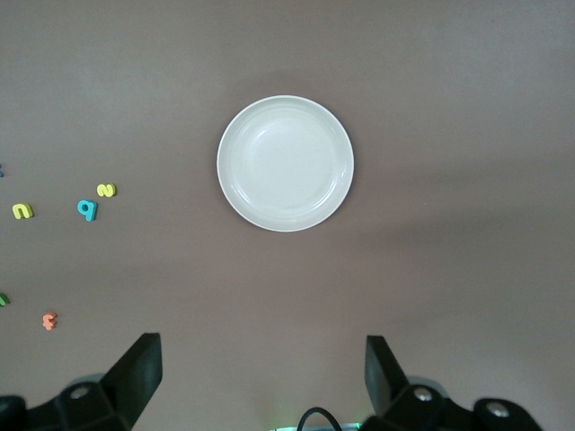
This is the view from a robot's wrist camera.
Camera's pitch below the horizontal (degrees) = 75
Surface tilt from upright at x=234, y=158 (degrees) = 70
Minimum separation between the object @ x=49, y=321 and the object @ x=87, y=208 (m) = 0.20
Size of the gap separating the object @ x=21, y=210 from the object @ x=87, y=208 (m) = 0.08
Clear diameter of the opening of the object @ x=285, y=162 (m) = 0.19
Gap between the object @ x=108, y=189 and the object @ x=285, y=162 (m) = 0.17
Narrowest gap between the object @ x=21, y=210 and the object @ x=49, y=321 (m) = 0.18
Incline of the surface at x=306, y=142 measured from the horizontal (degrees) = 2
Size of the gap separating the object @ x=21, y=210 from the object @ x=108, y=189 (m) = 0.12
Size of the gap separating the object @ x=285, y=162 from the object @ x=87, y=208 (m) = 0.20
